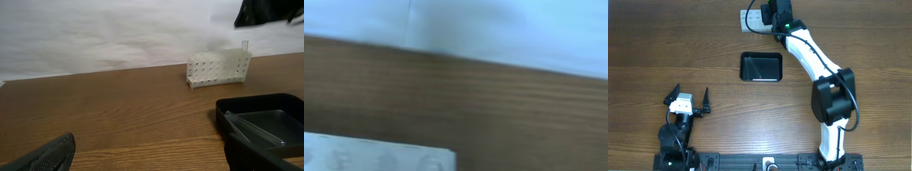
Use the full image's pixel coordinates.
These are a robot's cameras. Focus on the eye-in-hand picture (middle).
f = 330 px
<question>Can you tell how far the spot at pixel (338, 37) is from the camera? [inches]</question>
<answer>14.0 in</answer>
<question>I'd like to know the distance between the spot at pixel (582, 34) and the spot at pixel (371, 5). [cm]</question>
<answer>20.9 cm</answer>
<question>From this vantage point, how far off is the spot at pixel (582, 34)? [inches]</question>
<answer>13.6 in</answer>
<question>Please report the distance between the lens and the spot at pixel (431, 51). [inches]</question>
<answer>14.6 in</answer>
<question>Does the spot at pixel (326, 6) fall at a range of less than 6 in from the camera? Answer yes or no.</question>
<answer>no</answer>
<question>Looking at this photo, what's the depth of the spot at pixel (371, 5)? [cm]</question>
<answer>31.5 cm</answer>
